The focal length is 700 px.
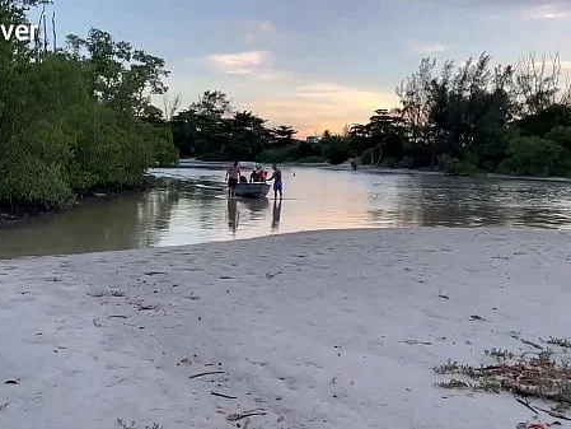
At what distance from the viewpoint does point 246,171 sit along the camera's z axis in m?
56.4

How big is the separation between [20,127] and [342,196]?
14884mm

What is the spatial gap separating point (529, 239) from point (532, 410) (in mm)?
10726

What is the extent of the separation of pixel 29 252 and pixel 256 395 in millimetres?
9408

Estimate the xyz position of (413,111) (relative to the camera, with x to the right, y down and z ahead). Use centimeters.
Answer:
(1431, -1151, 7894)

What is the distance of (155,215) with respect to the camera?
814 inches

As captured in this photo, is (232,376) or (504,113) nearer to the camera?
(232,376)

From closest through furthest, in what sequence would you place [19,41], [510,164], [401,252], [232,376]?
1. [232,376]
2. [401,252]
3. [19,41]
4. [510,164]

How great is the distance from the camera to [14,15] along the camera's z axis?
20250 millimetres

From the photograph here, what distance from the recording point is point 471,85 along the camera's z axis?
74888mm

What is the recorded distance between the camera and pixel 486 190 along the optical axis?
3967 centimetres

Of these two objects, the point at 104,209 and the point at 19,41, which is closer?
the point at 19,41

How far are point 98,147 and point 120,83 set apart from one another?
7.43 m

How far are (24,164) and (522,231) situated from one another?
45.3 ft

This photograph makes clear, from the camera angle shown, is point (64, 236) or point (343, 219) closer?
point (64, 236)

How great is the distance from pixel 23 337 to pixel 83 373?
103cm

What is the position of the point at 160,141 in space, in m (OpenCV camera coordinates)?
(-6.57, -3.82, 36.59)

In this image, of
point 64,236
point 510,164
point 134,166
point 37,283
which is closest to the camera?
point 37,283

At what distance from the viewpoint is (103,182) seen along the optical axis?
31.0m

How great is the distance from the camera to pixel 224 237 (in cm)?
1515

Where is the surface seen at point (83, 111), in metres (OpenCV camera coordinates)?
(-7.62, -3.88, 26.03)

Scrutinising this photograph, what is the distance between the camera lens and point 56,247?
1350cm

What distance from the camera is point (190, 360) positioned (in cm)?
512
